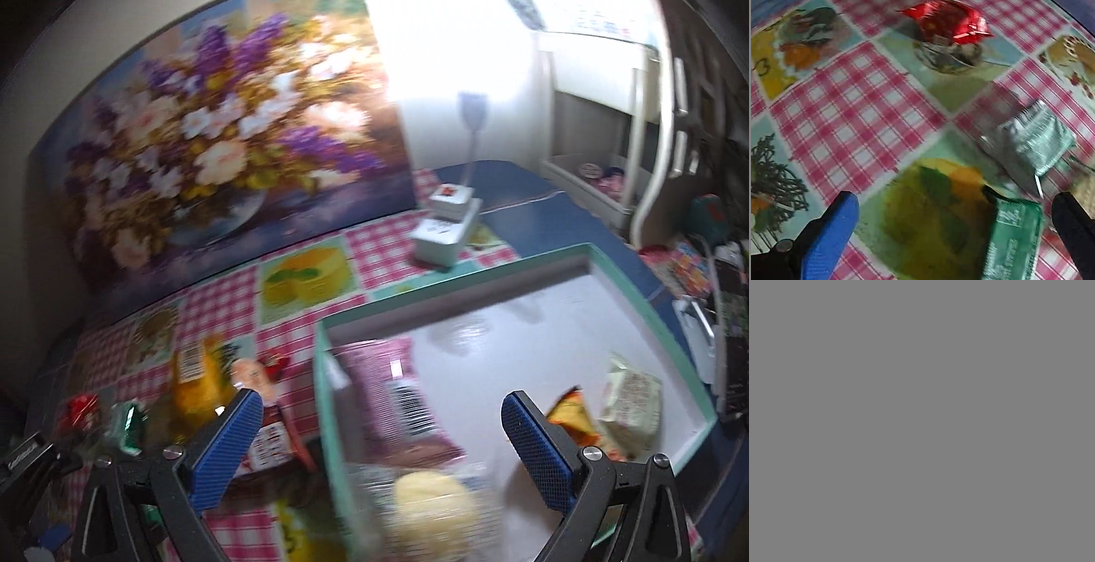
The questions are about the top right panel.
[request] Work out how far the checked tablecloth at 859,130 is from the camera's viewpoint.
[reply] 7.8 inches
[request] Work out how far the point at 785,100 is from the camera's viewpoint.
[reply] 8.0 inches
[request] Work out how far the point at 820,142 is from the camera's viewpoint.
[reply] 7.6 inches
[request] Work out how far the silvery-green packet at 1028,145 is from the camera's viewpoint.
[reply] 6.8 inches
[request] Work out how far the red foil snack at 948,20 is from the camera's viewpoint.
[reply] 8.1 inches
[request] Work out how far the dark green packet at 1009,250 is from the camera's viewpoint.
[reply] 5.8 inches
